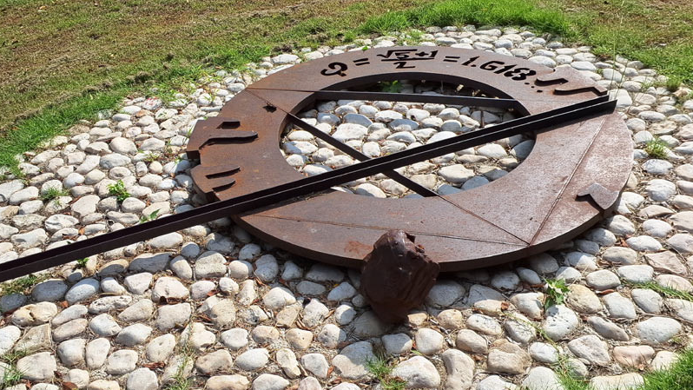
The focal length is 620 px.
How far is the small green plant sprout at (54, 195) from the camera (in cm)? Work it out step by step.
Edges: (42, 198), (64, 189)
Actual size ≈ 15.7 cm
Apparent size = √((64 - 42)² + (198 - 189)²) = 24 px
Distance = focal length · actual size / apparent size = 620 · 15.7 / 24 = 405.6 cm
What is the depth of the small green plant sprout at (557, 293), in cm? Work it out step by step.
Edges: (546, 280), (546, 310)
Actual size ≈ 14.0 cm
Apparent size = 310 - 280 = 30 px
Distance = focal length · actual size / apparent size = 620 · 14.0 / 30 = 289.3 cm
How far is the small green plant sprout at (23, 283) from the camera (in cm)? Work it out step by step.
Edges: (3, 294), (40, 280)
Actual size ≈ 20.7 cm
Apparent size = √((40 - 3)² + (294 - 280)²) = 40 px
Distance = focal length · actual size / apparent size = 620 · 20.7 / 40 = 320.9 cm
